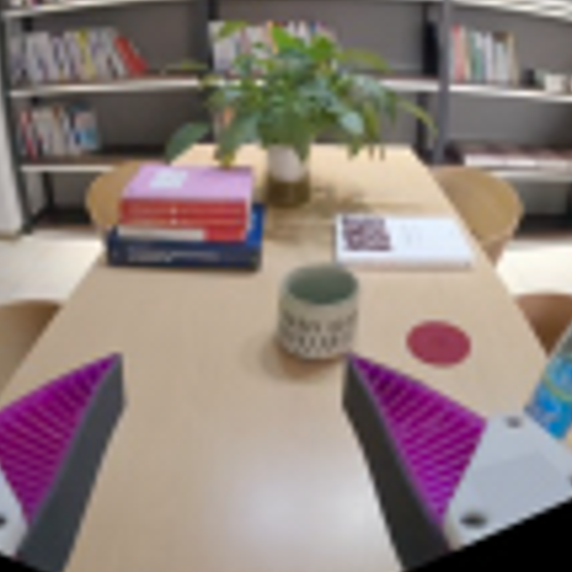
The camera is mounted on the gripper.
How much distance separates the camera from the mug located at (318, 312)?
The image puts the mug located at (318, 312) at a depth of 0.527 m.
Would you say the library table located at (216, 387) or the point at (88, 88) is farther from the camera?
Between the point at (88, 88) and the library table located at (216, 387), the one that lies farther from the camera is the point at (88, 88).
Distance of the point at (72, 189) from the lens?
The distance from the camera to the point at (72, 189) is 2.580 m.
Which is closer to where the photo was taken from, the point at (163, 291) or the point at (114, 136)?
In this photo, of the point at (163, 291) and the point at (114, 136), the one closer to the camera is the point at (163, 291).
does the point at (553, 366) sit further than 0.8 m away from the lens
Nope.
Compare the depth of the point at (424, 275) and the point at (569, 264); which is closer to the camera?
Of the point at (424, 275) and the point at (569, 264), the shallower in depth is the point at (424, 275).
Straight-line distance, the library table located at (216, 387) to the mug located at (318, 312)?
A straight line from the library table located at (216, 387) to the mug located at (318, 312) would be 0.144 m long.
